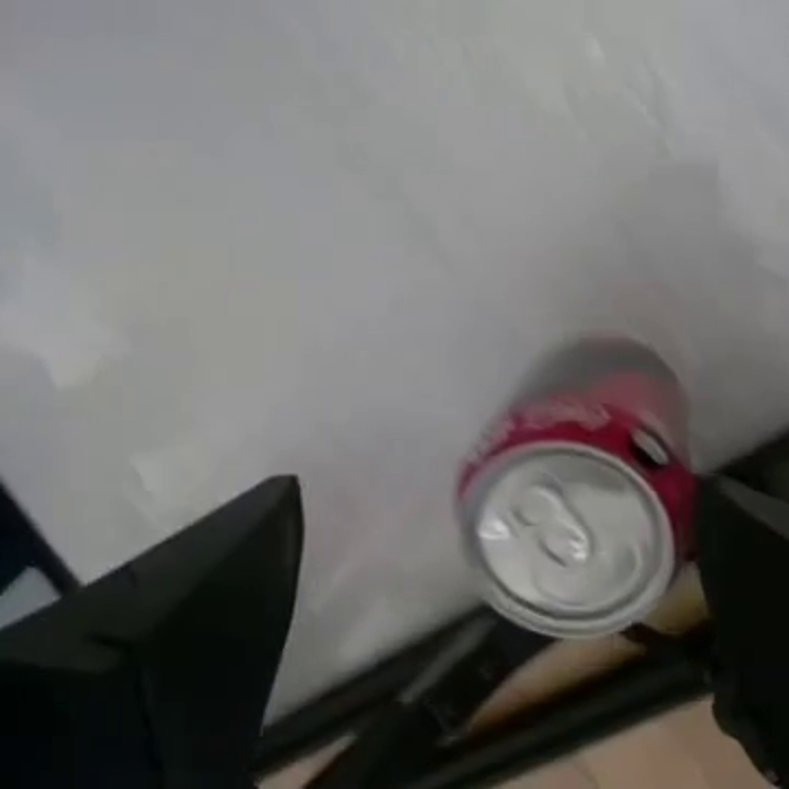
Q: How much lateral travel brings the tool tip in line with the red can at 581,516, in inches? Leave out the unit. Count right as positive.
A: 1.0
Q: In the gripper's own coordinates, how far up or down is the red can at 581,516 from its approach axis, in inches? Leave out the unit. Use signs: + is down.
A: 1.4
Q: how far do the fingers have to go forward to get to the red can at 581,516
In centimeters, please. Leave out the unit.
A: 6.1
